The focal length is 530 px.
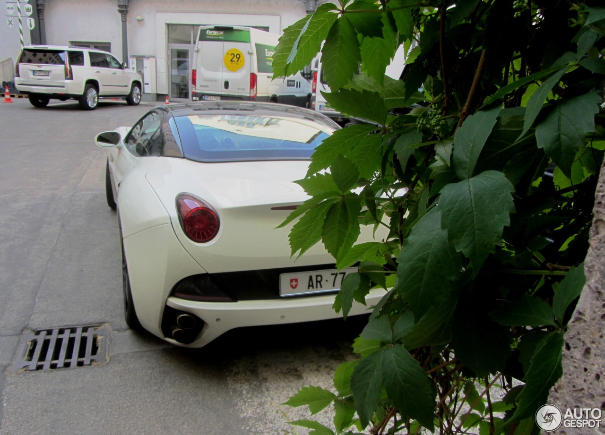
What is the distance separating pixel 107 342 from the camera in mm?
3471

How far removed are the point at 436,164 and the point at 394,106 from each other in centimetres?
26

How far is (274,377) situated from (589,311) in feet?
9.08

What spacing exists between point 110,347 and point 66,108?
17533mm

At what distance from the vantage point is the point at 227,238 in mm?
2863

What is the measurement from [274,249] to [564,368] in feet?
7.81

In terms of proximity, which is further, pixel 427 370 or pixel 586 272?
pixel 427 370

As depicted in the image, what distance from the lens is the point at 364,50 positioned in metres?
0.92

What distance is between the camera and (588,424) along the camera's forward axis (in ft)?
1.73

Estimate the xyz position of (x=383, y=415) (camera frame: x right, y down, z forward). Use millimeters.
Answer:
(173, 426, 1144)

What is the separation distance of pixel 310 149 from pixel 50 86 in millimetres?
16717

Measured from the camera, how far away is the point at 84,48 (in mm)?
19000

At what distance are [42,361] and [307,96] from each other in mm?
15292

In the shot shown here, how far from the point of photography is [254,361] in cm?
330

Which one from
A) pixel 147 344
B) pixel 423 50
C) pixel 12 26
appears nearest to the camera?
pixel 423 50

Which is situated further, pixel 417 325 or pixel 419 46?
pixel 419 46

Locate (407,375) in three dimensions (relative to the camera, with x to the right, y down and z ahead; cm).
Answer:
(17, 25, 85)

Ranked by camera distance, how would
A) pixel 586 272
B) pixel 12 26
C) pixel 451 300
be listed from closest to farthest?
pixel 586 272 → pixel 451 300 → pixel 12 26

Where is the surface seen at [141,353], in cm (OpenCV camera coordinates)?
(-102, 86, 335)

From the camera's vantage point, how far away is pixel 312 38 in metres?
0.80

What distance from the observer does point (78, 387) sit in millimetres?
2980

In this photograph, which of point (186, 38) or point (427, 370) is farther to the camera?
point (186, 38)

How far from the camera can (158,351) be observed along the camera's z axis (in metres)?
3.39
